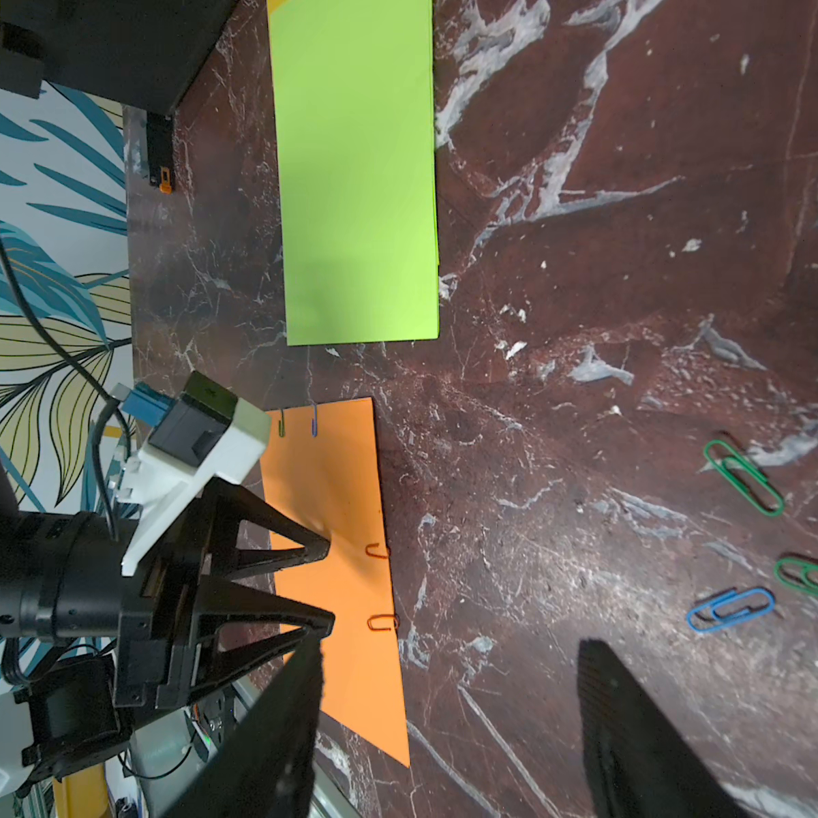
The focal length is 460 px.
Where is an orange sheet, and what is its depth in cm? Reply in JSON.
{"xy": [320, 472], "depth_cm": 32.3}
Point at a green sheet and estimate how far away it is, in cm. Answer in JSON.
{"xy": [352, 49], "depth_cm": 26.5}
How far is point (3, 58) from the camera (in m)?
0.343
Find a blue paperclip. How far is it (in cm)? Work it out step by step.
Location: (706, 611)
Edges: (687, 621), (772, 594)
Apparent span = √((772 − 687)² + (621 − 594)²) = 89 px
Actual span ≈ 2.9 cm
Depth = focal length × actual span ÷ apparent span = 460 × 2.9 ÷ 89 = 15.0 cm
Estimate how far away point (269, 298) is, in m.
0.354
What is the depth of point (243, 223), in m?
0.375
